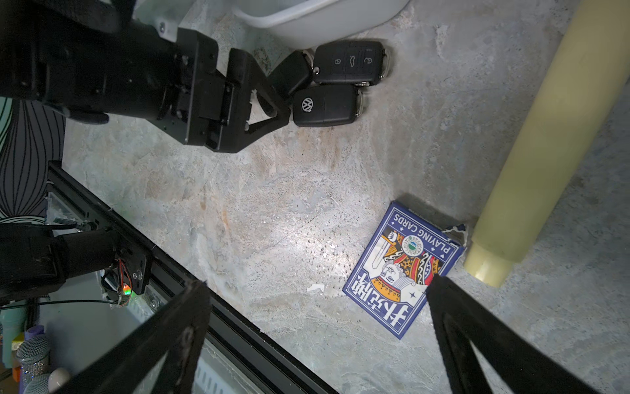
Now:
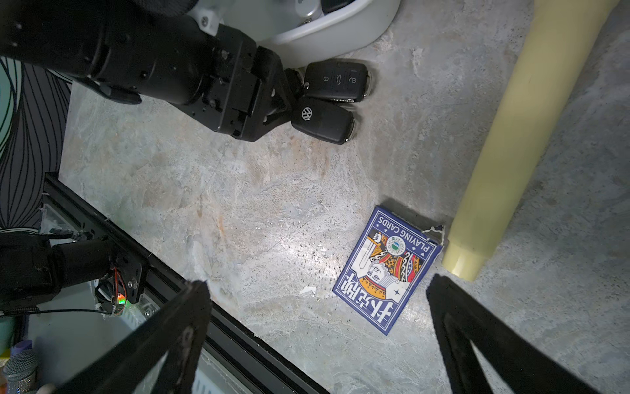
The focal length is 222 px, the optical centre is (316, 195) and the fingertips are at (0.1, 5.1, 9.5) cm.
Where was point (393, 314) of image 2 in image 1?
[408, 318]
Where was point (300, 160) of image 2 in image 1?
[308, 151]
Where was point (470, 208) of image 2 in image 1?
[500, 207]
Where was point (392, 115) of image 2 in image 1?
[410, 102]
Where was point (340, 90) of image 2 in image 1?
[354, 72]
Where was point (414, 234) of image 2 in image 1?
[434, 234]
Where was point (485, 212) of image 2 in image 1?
[518, 212]
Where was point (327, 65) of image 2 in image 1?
[339, 46]
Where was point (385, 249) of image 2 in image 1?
[400, 248]
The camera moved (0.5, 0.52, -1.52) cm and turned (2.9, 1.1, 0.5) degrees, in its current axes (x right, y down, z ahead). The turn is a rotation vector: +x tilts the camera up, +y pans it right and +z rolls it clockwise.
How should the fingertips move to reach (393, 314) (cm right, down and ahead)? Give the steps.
Match in image 1: (408, 318)
Lens distortion: small
With the camera's turn undone = (408, 318) rotated by (-2.9, -1.1, -0.5) degrees = (407, 331)
Parallax in y = 331 - 314 = 17 px
Pixels from centre = 331 - 195 = 136 px
Depth = (focal length * move down - pixels from centre * move ahead) / parallax = (222 * 0.52 - 136 * (-1.52)) / 17 = (115.44 - (-206.72)) / 17 = 322.16 / 17 = 19.0 cm
Right of the camera ~ 6.5 cm
Down from the camera ~ 9.4 cm
From the fingertips = (right, down, depth) - fingertips = (6.5, 9.4, 19.0) - (0.1, 5.1, 9.5) = (6.4, 4.3, 9.5) cm
Would the fingertips close on that exact spot? no
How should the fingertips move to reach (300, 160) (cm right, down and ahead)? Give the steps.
Match in image 1: (308, 151)
Lens distortion: small
With the camera's turn undone = (308, 151) rotated by (-2.9, -1.1, -0.5) degrees = (303, 163)
Parallax in x = 303 - 300 = 3 px, too small to triangulate
Depth by eye ~ 25.1 cm
Right of the camera ~ -1.8 cm
Down from the camera ~ -3.6 cm
From the fingertips = (right, down, depth) - fingertips = (-1.8, -3.6, 25.1) - (0.1, 5.1, 9.5) = (-1.9, -8.7, 15.6) cm
Would the fingertips close on that exact spot? no
